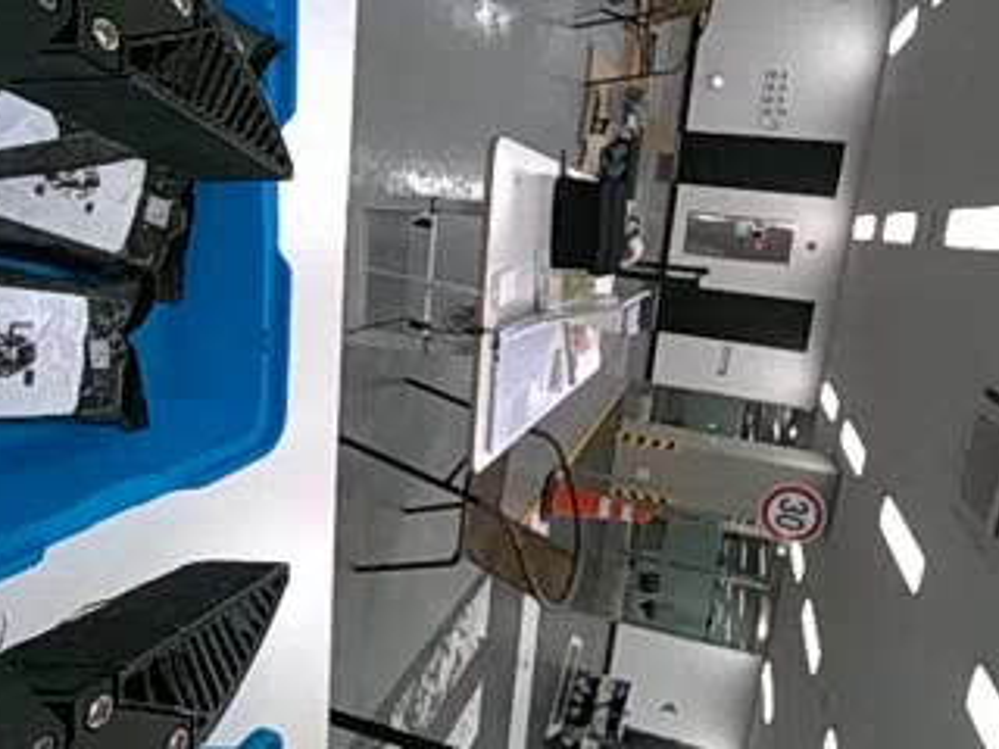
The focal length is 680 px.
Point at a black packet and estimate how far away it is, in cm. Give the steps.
Location: (51, 354)
Edges: (56, 415), (65, 281)
Size in the image = √((65 − 56)² + (415 − 281)²) = 134 px
True size ≈ 6.1 cm
Depth = focal length × true size / size in the image = 680 × 6.1 / 134 = 31.0 cm
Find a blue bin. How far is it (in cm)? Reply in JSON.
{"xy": [60, 475], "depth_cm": 32.4}
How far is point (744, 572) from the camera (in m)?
10.919
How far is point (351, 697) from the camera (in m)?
2.495
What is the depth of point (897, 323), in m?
6.558
